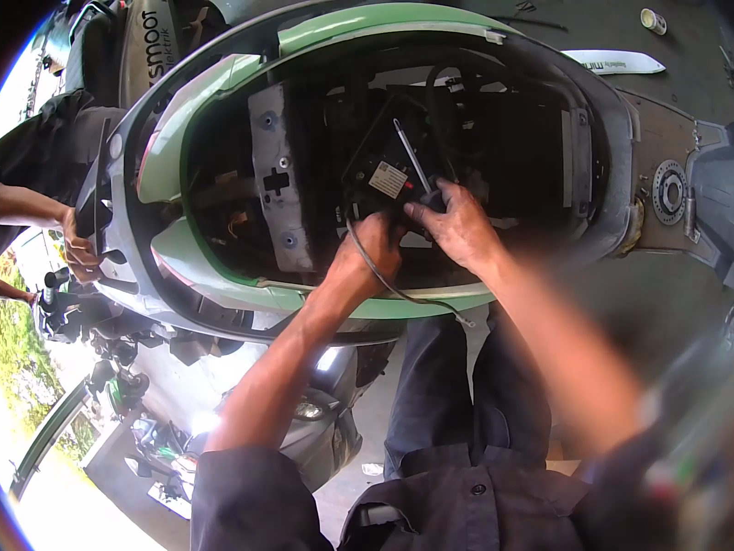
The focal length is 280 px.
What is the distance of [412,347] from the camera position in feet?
2.11

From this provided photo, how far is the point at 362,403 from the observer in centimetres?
172.3

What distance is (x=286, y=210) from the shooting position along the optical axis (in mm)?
293

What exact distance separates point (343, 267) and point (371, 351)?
99.9cm

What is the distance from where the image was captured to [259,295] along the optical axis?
0.37 metres

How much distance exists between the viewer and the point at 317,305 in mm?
270

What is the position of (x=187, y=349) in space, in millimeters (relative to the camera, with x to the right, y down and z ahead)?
(-608, 239, 783)

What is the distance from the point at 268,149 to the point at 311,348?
20.9 cm

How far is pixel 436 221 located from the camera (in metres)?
0.29

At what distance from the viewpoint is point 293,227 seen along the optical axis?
299mm

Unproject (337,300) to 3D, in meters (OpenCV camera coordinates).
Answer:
(-0.028, 0.024, 0.269)

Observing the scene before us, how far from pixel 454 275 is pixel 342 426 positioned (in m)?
0.69

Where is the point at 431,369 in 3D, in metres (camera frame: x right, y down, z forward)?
(0.129, 0.190, 0.538)

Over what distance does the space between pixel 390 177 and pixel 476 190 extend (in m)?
0.25

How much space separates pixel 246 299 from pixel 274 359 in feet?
0.53

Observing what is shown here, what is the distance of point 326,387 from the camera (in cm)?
90.5

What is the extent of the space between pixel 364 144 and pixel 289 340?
25.0 centimetres

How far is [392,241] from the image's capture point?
0.31m
